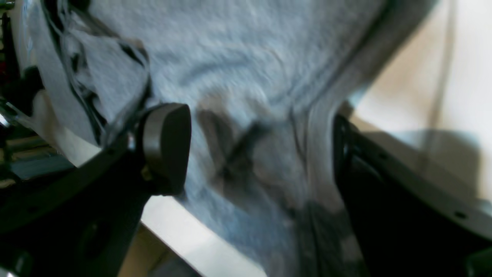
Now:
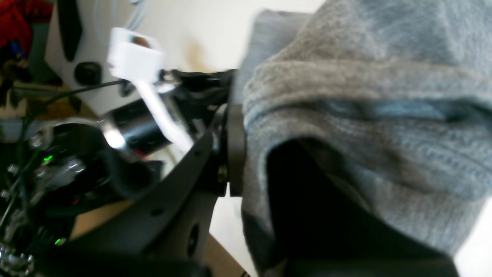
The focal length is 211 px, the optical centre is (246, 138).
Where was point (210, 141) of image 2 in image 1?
on the gripper
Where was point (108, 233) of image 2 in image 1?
on the gripper
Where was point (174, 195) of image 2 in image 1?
on the gripper
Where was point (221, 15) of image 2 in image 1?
out of view
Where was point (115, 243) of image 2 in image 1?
on the gripper
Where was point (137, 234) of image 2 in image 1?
on the gripper
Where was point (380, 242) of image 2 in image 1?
on the gripper
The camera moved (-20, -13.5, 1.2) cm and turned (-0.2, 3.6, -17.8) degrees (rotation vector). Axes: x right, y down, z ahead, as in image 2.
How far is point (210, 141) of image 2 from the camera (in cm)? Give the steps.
In image 1: it moves with the camera, so can't triangulate
Depth ≈ 9.1 cm
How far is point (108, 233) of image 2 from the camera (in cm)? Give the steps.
In image 1: it moves with the camera, so can't triangulate
Depth ≈ 5.0 cm
